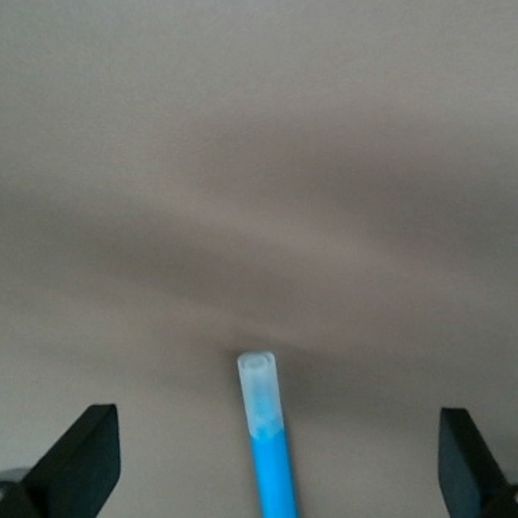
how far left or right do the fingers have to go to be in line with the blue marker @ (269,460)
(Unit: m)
0.012 meters left.
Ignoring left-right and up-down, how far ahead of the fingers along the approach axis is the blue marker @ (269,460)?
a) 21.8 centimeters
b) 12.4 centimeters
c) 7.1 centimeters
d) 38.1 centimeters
c
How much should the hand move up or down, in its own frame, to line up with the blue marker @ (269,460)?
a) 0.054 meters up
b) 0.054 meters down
b
